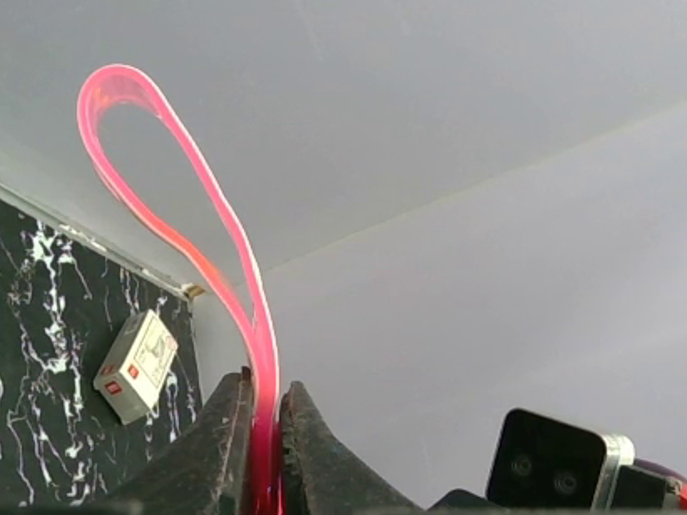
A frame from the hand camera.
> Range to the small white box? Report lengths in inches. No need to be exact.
24
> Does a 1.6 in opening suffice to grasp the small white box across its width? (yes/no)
No.
